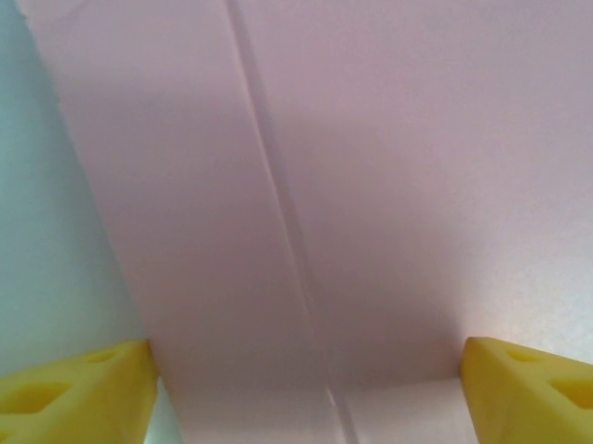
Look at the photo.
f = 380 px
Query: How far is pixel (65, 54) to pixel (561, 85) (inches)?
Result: roughly 4.4in
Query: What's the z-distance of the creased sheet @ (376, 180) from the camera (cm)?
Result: 8.8cm, roughly.
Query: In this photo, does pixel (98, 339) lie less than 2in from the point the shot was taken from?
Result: no
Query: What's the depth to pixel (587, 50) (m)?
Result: Pixel (587, 50) sits about 0.086m away.
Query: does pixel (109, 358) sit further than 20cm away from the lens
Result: no
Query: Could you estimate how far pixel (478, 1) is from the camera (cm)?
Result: It's 8.3cm away.
